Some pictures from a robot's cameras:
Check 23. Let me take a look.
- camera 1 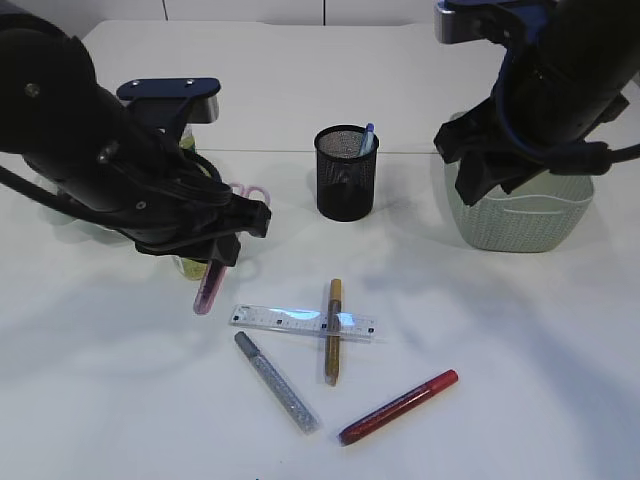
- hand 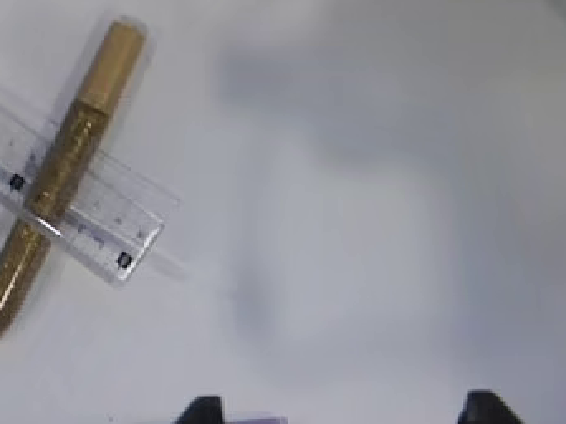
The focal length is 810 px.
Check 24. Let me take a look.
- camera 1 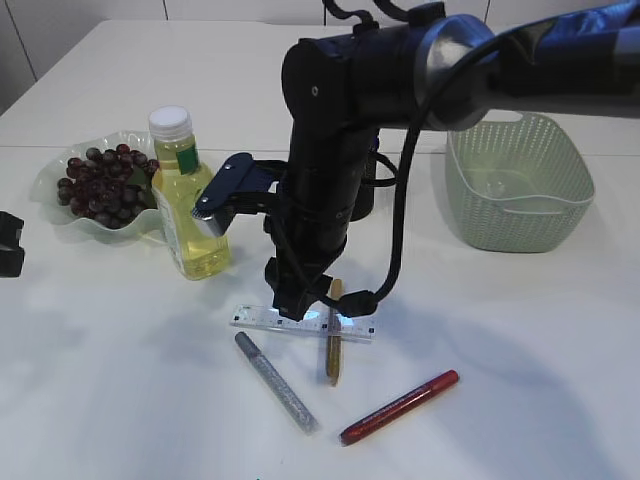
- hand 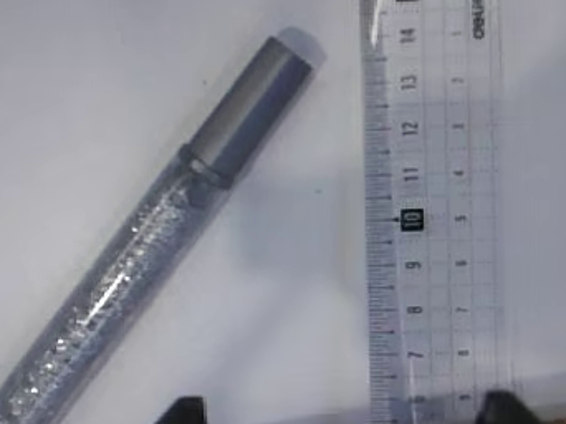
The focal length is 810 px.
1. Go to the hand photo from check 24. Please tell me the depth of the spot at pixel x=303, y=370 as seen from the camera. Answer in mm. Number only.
191
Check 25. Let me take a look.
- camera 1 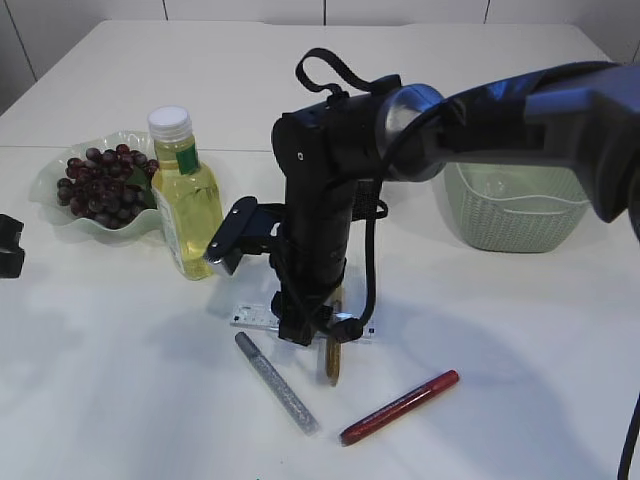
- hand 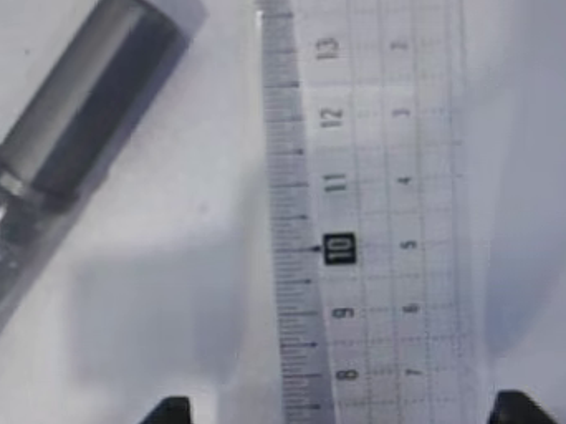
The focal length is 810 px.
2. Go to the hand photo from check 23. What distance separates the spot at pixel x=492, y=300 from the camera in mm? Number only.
304
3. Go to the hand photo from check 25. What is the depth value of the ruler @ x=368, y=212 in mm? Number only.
129
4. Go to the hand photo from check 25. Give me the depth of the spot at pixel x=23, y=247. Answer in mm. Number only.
123
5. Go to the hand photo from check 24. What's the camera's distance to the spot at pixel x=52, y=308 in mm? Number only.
194
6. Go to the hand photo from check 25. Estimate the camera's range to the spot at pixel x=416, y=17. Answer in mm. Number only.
124
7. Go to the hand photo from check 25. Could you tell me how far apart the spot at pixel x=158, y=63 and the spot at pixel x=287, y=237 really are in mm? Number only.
33
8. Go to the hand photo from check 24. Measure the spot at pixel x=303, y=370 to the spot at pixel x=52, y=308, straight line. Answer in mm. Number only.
60
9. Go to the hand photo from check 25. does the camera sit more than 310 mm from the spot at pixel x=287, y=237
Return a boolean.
False
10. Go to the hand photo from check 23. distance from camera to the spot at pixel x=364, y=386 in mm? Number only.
307
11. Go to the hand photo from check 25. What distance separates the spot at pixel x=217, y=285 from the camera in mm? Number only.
133
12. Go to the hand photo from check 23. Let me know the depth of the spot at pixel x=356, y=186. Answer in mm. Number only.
310
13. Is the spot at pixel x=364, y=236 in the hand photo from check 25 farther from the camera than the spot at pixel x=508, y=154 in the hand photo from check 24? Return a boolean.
False
